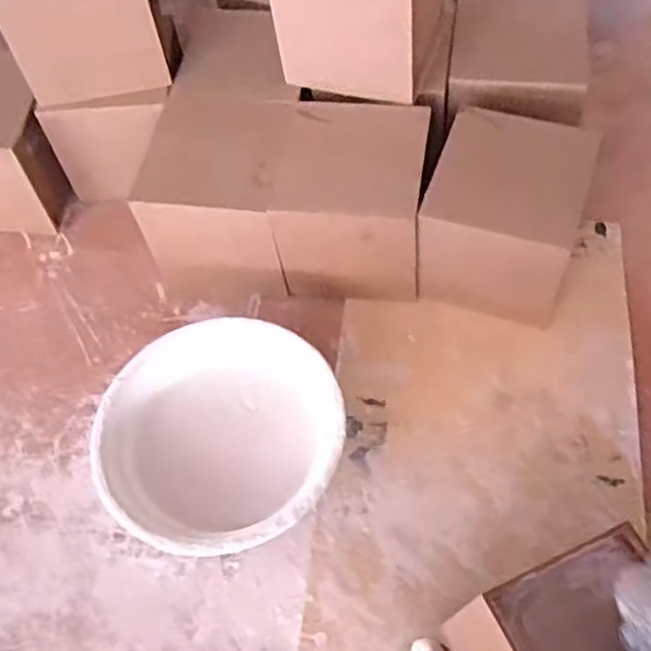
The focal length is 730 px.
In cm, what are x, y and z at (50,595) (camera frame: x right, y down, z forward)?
(-19.2, 18.9, 51.5)

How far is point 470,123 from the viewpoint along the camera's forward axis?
55.0 centimetres

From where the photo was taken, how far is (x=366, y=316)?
603 millimetres

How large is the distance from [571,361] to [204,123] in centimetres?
34.6

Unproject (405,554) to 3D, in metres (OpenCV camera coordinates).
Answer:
(0.056, 0.158, 0.502)

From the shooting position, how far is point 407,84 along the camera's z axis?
0.553 metres

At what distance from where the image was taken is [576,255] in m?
0.618

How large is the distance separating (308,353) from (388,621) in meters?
0.192

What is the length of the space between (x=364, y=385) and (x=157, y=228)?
0.660 ft

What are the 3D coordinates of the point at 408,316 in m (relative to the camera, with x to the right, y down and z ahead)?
(0.068, -0.008, 0.596)

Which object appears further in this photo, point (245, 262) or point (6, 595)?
point (245, 262)

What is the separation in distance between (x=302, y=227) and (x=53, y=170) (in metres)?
0.261

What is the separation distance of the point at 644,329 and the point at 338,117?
29.6 cm

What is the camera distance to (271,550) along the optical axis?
1.687ft

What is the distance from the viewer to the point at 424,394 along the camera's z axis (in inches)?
22.21

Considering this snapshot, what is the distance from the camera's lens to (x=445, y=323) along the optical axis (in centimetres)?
58.9

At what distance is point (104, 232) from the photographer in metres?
0.687

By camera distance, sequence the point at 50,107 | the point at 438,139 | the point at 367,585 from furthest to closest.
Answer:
1. the point at 50,107
2. the point at 438,139
3. the point at 367,585

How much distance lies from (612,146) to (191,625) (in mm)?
561

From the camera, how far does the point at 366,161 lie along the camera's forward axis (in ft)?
1.809

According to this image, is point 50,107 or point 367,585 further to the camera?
point 50,107

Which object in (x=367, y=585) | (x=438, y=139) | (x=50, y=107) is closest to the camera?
(x=367, y=585)

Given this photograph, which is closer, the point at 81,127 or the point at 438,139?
the point at 438,139
